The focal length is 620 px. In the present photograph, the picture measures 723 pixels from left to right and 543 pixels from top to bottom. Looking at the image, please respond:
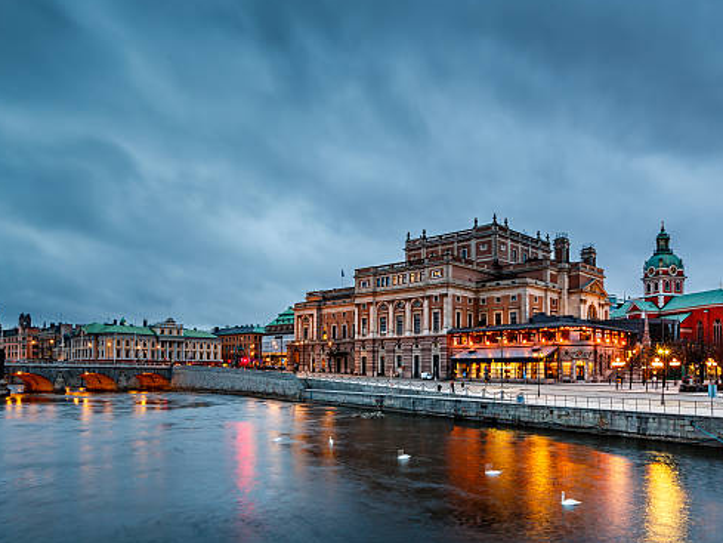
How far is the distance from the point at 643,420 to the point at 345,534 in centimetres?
2725

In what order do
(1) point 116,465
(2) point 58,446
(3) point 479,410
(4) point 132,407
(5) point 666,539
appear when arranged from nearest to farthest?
(5) point 666,539
(1) point 116,465
(2) point 58,446
(3) point 479,410
(4) point 132,407

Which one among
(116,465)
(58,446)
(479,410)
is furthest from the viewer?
(479,410)

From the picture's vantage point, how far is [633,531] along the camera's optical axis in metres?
23.0

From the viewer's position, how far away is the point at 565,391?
66488 mm

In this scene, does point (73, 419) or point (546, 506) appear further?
point (73, 419)

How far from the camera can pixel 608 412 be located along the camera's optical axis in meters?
44.1

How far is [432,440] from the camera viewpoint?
149 ft

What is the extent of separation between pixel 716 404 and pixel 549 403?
1248 centimetres

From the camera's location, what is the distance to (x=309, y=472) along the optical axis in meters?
34.0

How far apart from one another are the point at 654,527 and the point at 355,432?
2897 centimetres

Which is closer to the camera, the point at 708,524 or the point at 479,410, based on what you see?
the point at 708,524

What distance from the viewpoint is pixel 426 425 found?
54.6 meters

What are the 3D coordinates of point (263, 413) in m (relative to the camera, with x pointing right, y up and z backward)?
(-10.48, -15.32, -66.92)

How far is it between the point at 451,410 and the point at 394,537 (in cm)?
3665

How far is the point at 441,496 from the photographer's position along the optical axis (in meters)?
28.2

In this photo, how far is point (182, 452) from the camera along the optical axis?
41420 mm

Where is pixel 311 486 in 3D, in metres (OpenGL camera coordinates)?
(-2.48, -10.62, -30.76)

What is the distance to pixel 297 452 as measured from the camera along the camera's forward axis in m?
40.7

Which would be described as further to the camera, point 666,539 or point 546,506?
point 546,506

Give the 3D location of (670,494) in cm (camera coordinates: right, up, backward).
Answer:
(1387, -1005, -2789)

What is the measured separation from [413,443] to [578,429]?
12.6 metres

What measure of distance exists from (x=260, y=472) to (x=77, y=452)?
48.8 feet
